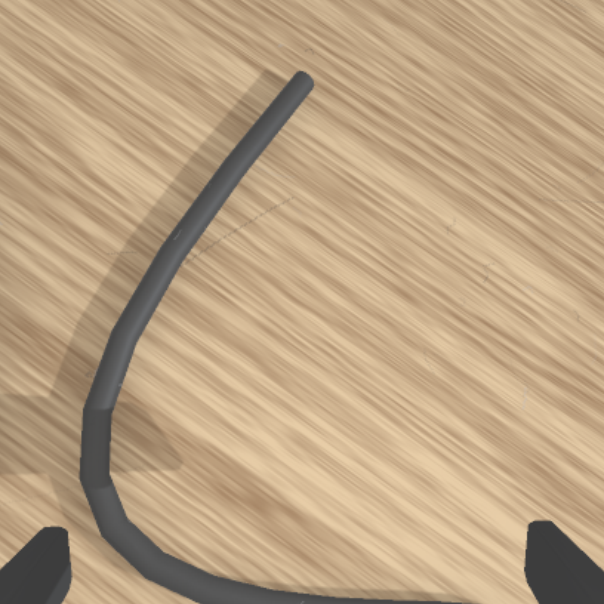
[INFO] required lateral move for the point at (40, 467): Left.
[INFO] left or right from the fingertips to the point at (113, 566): Left.
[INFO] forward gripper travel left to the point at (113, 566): 2.6cm.
